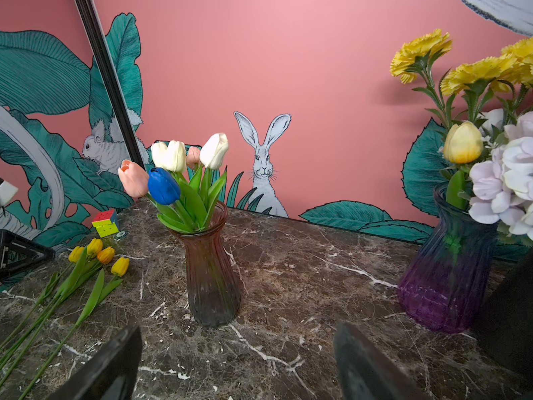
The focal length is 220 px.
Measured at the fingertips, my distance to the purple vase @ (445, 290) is 416 millimeters.
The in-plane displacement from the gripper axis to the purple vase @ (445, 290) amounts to 322 millimeters right and 177 millimeters down.
